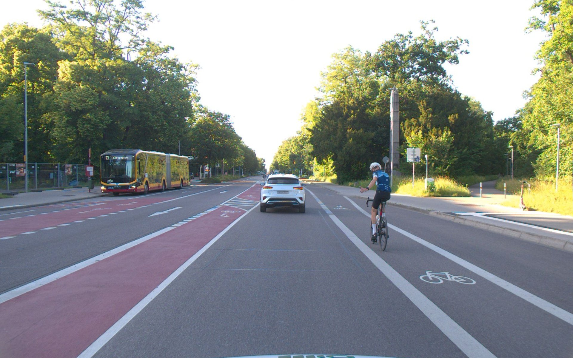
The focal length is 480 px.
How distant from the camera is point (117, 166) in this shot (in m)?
34.1

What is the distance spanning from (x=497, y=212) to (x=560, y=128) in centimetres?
1695

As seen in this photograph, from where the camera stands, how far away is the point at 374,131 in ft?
208

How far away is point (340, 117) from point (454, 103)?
1466 centimetres

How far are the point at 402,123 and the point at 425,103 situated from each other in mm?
3563

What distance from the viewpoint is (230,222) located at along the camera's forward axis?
1534 centimetres

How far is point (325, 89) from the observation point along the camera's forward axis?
239 ft

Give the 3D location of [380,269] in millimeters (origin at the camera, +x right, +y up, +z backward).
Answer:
(1486, -1478, -8014)

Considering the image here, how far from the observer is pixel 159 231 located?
40.9 feet

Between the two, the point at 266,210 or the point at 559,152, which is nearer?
the point at 266,210

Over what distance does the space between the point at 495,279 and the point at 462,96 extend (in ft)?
187

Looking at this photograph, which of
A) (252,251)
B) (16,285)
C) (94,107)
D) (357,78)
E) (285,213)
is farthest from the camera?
(357,78)

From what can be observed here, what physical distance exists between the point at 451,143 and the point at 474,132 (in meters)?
3.72

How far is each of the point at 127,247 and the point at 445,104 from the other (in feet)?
183

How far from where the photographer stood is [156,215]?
17.8 metres

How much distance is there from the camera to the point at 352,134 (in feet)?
197

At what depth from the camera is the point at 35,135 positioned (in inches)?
2319

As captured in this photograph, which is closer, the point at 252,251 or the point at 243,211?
the point at 252,251

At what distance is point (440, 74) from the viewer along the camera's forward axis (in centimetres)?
6373

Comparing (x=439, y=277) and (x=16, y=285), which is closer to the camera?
(x=16, y=285)

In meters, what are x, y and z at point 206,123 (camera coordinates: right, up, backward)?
(-13.22, 7.85, -75.73)

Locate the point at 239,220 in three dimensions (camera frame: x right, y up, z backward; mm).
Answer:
(-1723, -1405, -15963)

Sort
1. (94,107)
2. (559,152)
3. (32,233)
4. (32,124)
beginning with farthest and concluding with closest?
(32,124), (94,107), (559,152), (32,233)
